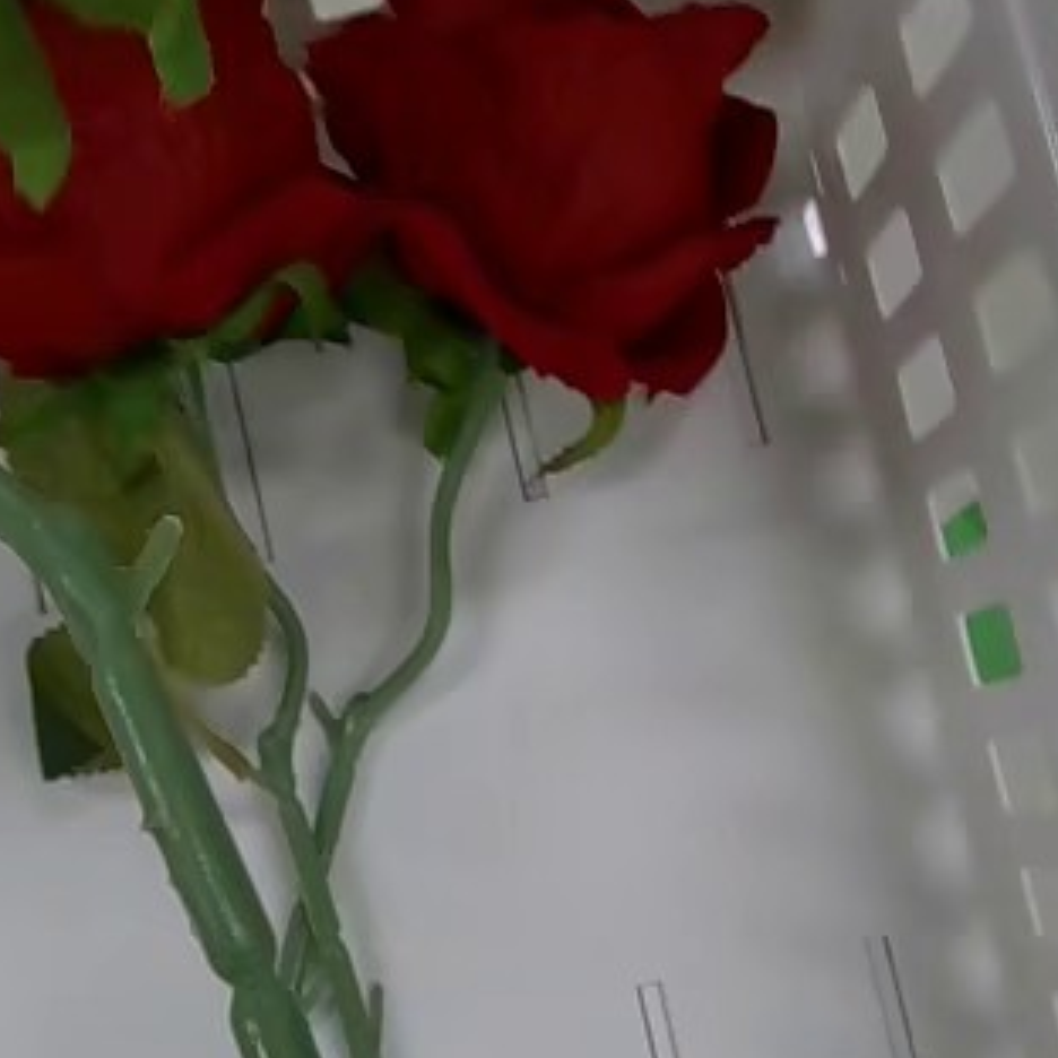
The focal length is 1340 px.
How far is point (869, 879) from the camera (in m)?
0.267
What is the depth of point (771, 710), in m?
0.271
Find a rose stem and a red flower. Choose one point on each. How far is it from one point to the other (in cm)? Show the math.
Rose stem: at (364, 713), depth ≈ 27.4 cm
Red flower: at (591, 188), depth ≈ 22.3 cm
Offset across the image ≈ 9.7 cm
Depth offset = 27.4 − 22.3 = 5.1 cm
Total distance = √(offset across the image² + depth offset²) = √(9.7² + 5.1²) = 11.0 cm
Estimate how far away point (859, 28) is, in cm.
24.3
